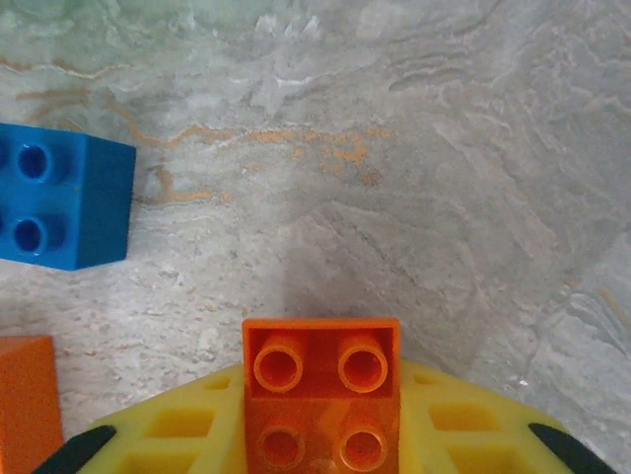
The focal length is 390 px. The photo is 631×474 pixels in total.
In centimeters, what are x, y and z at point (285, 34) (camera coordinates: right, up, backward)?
(-0.8, 5.1, -9.6)

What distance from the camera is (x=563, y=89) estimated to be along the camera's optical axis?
8.8 centimetres

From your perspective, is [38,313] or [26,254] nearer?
[26,254]

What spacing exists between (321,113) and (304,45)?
0.017 m

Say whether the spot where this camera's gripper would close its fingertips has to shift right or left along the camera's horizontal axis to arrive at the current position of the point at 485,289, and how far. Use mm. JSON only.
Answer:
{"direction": "right", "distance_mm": 40}

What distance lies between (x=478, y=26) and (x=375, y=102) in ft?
0.096

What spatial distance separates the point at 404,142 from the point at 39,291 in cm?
11.0

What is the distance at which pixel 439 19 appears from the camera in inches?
3.56

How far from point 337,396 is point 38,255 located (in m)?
0.072

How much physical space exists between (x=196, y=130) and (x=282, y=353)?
61mm

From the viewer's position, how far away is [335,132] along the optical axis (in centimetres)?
9.6

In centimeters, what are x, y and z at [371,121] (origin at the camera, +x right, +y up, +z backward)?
(1.3, 2.8, -9.4)

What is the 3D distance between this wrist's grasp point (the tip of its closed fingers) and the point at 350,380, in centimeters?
2.0

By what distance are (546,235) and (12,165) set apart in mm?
125

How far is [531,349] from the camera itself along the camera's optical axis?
0.093 m

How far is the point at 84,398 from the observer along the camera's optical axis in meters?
0.111

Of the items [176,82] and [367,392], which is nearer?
[367,392]

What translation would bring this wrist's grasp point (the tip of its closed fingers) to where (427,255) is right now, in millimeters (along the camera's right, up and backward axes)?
(26, 31, -2)

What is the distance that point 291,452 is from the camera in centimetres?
7.8

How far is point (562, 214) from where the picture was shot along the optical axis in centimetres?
9.0

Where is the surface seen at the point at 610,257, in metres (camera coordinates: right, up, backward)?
(0.069, -0.005, -0.089)

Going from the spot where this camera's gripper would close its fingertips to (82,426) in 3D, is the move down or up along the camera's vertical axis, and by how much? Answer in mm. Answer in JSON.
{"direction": "down", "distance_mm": 20}

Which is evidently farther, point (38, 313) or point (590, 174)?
point (38, 313)

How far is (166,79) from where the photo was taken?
101 mm

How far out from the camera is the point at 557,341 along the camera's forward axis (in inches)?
3.63
